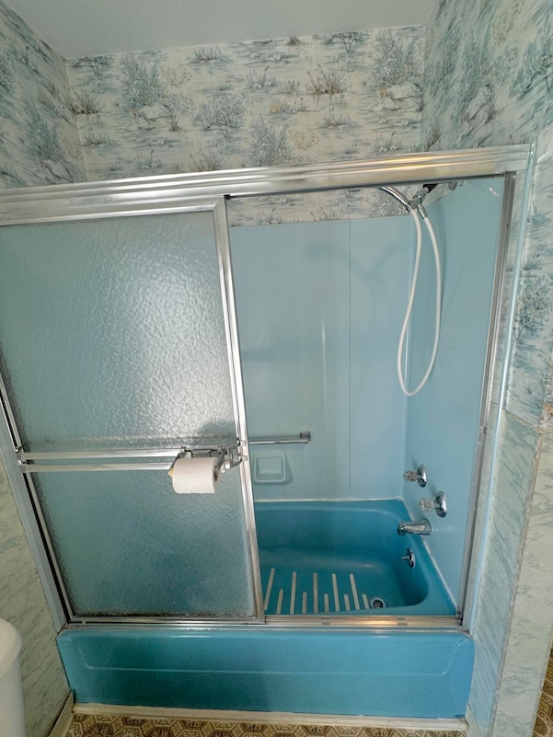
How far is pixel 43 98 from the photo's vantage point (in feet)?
4.16

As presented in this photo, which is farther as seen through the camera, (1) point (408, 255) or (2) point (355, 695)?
(1) point (408, 255)

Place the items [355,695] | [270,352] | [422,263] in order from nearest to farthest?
[355,695] → [422,263] → [270,352]

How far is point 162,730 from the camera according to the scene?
3.64ft

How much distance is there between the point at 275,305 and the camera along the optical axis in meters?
1.66

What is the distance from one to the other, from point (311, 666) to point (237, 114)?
7.21ft

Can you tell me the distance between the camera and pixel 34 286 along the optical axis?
0.92 meters

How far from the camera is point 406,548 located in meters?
1.52

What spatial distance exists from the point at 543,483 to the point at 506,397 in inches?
8.6

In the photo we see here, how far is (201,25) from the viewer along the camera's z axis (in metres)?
1.25

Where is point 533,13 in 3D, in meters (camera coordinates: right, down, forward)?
(0.57, -0.79, 0.70)

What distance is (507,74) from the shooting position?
2.64ft

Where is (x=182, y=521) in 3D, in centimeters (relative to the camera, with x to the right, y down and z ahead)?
(-32, 52, 107)

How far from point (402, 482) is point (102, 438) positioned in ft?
5.06

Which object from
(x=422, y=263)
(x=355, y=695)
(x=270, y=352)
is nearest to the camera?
(x=355, y=695)

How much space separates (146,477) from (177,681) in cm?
77

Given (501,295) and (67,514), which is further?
(67,514)

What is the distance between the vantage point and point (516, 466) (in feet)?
2.63

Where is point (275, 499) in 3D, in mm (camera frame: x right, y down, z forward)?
(-4, 787, 1892)

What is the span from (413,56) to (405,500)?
2.10 metres

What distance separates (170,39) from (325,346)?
1462 mm

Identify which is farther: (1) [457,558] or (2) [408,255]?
(2) [408,255]

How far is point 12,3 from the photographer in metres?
1.12
